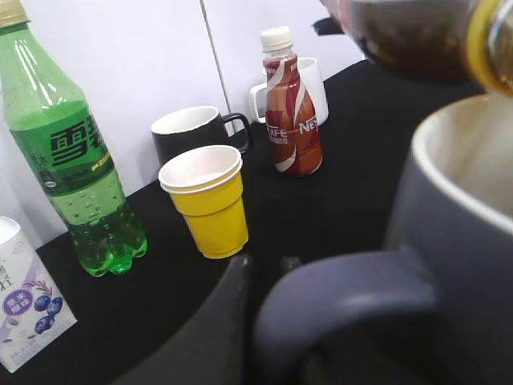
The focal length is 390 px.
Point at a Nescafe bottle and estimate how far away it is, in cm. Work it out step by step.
Location: (291, 120)
Edges: (272, 28), (302, 176)
Span in pixels = √((302 − 272)² + (176 − 28)²) = 151 px
True span ≈ 15.8 cm
Depth = focal length × true span ÷ span in pixels = 390 × 15.8 ÷ 151 = 40.8 cm
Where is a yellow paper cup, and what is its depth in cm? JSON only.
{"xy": [209, 200], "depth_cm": 31.3}
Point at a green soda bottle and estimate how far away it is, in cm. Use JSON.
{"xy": [54, 130], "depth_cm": 29.1}
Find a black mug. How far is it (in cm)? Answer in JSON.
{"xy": [193, 127], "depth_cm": 42.4}
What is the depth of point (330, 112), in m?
0.597
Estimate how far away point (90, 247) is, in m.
0.338
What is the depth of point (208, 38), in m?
0.546
